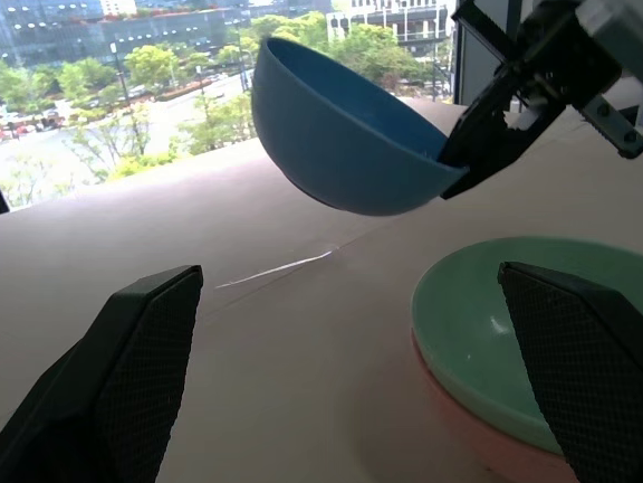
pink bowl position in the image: [490, 445]
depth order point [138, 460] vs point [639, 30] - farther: point [639, 30]
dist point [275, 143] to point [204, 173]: 41.3 cm
